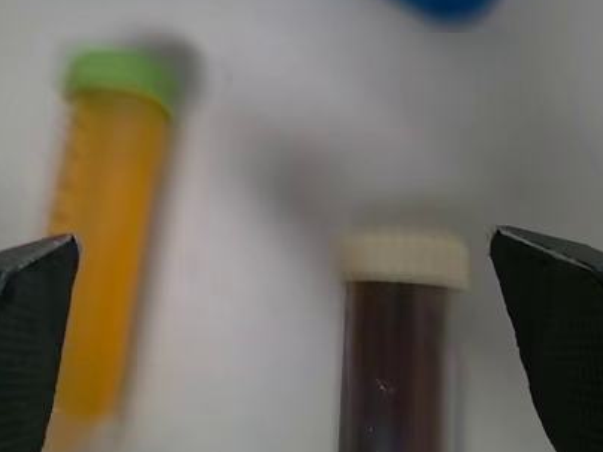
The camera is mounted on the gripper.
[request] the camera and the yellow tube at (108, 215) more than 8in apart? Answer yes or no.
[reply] No
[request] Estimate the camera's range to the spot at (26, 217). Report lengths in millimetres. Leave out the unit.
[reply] 174
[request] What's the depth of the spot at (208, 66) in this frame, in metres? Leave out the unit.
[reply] 0.184
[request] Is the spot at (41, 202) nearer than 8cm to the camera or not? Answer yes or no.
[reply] No
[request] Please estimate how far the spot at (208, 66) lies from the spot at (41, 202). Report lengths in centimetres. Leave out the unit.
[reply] 6.8
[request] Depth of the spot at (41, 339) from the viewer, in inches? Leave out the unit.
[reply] 3.1
